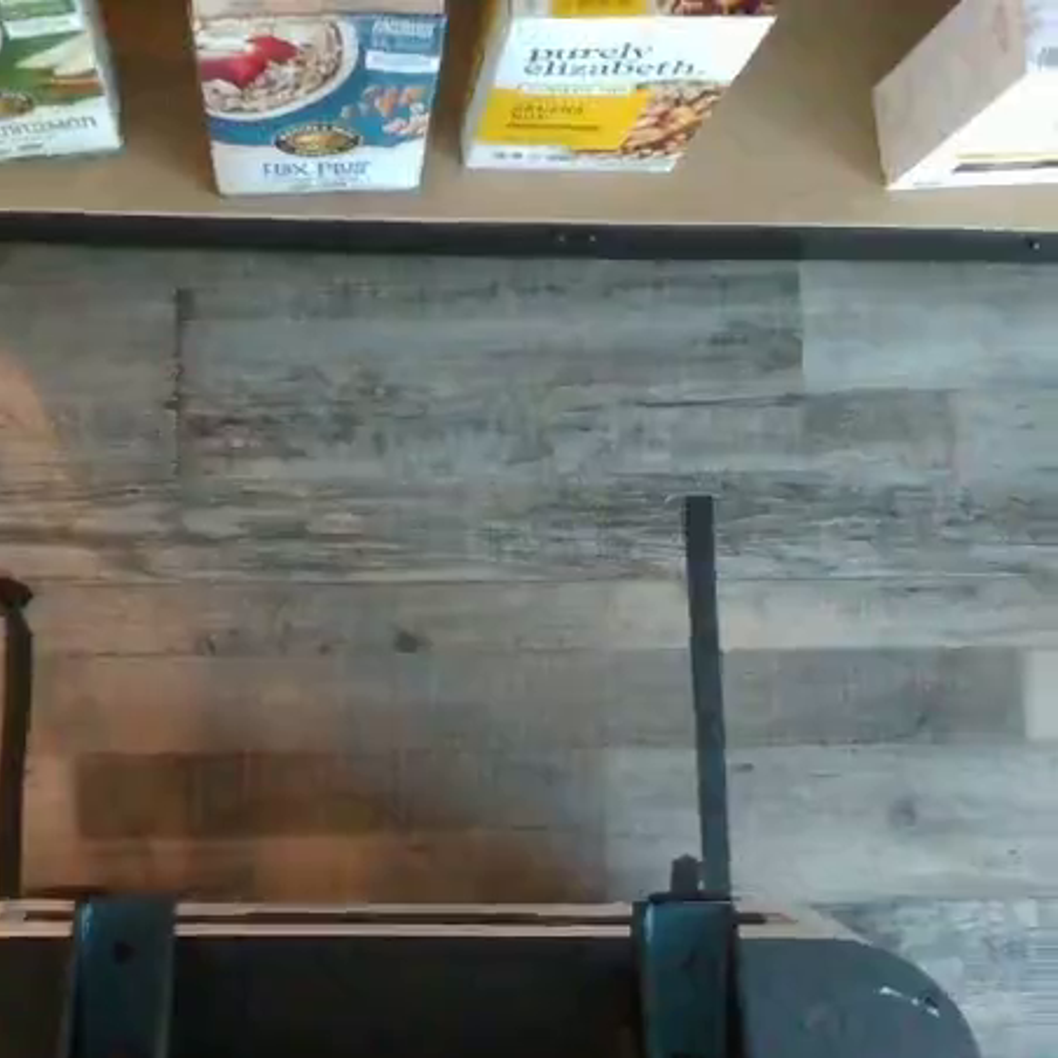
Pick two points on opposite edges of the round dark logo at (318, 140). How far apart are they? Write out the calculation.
True span ~ 4.9 cm
Edges: (275, 140), (361, 140)
Span in the image = 361 - 275 = 86 px
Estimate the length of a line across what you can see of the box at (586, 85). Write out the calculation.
True span ~ 13.4 cm
Edges: (476, 85), (729, 85)
Span in the image = 729 - 476 = 253 px
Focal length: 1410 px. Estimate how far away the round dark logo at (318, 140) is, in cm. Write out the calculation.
Depth = focal length * true span / span in the image = 1410 * 4.9 / 86 = 80.3 cm
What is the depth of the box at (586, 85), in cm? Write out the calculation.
Depth = focal length * true span / span in the image = 1410 * 13.4 / 253 = 74.7 cm
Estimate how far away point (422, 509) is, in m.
0.94
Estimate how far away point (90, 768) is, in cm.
93.6
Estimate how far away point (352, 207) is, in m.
0.88
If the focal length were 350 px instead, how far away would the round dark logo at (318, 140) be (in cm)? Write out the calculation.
Depth = focal length * true span / span in the image = 350 * 4.9 / 86 = 19.9 cm
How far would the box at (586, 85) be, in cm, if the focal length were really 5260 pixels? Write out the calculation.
Depth = focal length * true span / span in the image = 5260 * 13.4 / 253 = 278.6 cm
